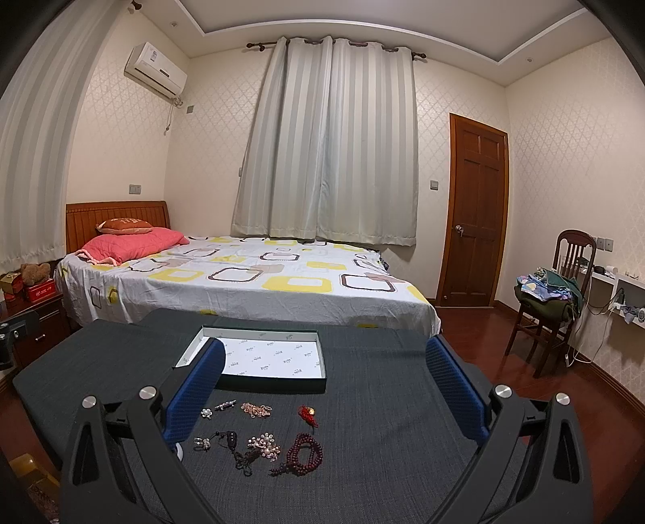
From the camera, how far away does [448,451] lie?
0.951ft

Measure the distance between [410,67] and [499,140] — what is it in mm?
1279

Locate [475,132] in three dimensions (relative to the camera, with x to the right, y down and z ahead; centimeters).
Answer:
(161.4, -149.2, 197.3)

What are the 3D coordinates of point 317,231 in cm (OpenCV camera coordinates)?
(-7.1, -36.0, 218.6)

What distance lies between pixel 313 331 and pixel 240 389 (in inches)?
10.53

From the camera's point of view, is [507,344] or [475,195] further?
[475,195]

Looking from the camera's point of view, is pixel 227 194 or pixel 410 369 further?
pixel 227 194

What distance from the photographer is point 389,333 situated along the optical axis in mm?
755

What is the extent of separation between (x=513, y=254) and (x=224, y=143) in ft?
10.708

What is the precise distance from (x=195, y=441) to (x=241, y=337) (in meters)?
0.357

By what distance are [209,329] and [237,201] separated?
1817 mm

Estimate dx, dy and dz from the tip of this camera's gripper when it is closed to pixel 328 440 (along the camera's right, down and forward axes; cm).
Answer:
(0.4, 23.9, 20.5)

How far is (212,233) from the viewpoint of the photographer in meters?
2.243

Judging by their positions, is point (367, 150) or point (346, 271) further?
point (367, 150)

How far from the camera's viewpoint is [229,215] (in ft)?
7.252

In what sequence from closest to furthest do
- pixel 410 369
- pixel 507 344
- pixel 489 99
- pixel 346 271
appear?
pixel 410 369 → pixel 346 271 → pixel 507 344 → pixel 489 99

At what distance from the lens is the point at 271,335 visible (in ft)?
2.096

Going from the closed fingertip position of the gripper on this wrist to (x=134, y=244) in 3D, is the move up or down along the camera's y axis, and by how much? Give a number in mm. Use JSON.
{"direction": "up", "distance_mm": 212}

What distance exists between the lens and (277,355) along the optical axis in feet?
1.881

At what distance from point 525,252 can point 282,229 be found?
249.1 cm

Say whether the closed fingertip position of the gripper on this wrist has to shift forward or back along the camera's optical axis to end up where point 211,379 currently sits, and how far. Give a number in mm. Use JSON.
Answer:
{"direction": "back", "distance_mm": 37}

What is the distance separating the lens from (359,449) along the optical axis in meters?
0.315

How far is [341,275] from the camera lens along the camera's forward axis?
1099mm

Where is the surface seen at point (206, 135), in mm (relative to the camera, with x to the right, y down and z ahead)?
(-1212, -1386, 2021)

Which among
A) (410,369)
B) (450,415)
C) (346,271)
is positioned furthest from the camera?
(346,271)

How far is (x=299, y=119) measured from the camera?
1.928 m

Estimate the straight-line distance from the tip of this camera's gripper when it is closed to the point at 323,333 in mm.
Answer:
619
